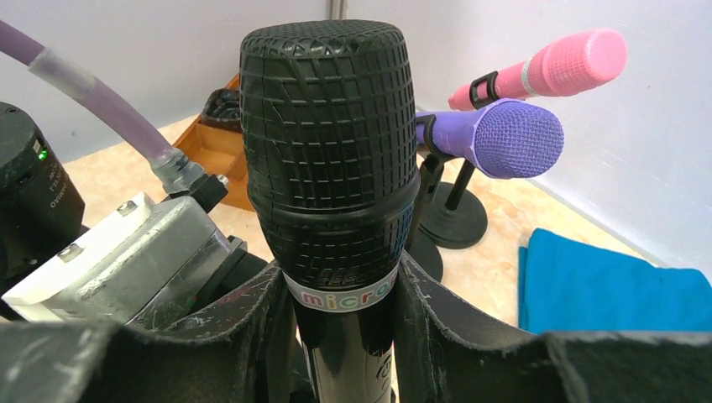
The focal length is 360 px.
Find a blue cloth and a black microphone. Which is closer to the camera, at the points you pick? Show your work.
Blue cloth: pixel (592, 289), depth: about 42.5 cm
Black microphone: pixel (327, 105), depth: about 6.7 cm
Depths: 6.7 < 42.5
Answer: black microphone
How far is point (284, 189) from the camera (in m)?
0.077
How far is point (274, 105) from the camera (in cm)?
6.9
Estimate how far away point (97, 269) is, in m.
0.094
